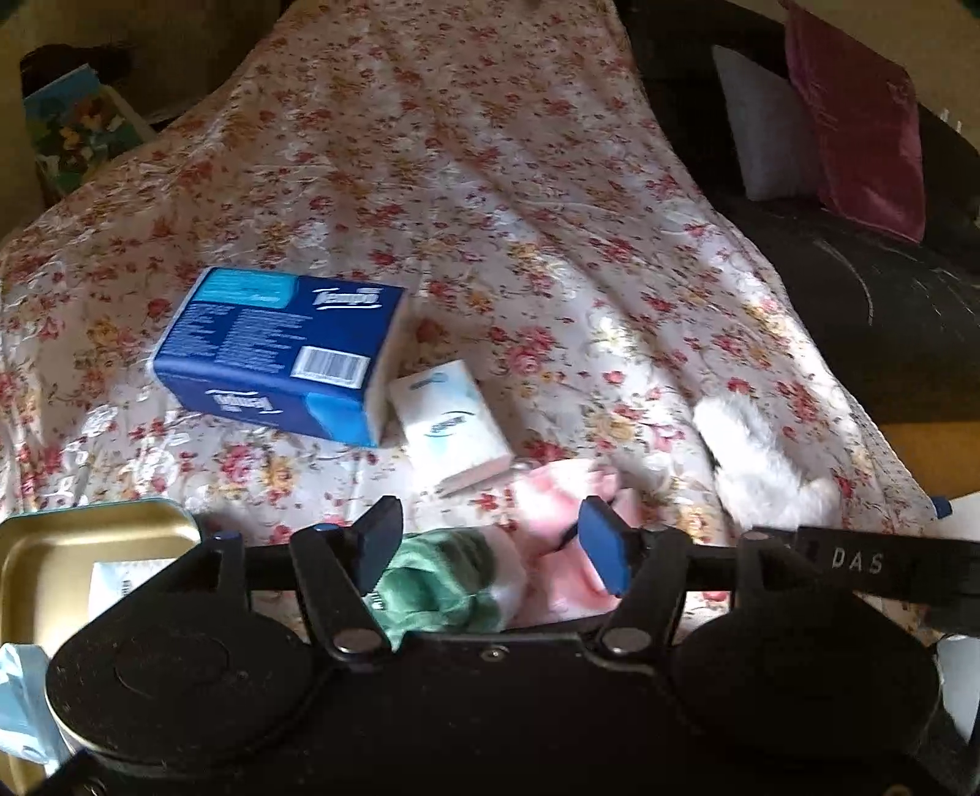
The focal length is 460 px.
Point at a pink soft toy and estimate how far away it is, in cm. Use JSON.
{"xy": [561, 514], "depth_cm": 23.4}
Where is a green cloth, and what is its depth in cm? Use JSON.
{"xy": [441, 588], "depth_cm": 18.0}
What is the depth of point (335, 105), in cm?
53.1
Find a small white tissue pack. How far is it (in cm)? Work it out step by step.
Position in the image: (450, 425)
Edges: (429, 368), (470, 486)
Size in the image = sqrt((470 - 429)^2 + (486 - 368)^2) = 125 px
Actual size: about 7.5 cm
Depth = focal length * actual size / size in the image = 460 * 7.5 / 125 = 27.6 cm
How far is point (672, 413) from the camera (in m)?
0.282
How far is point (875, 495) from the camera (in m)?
0.266
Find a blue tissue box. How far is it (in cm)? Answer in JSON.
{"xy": [282, 352], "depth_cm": 23.5}
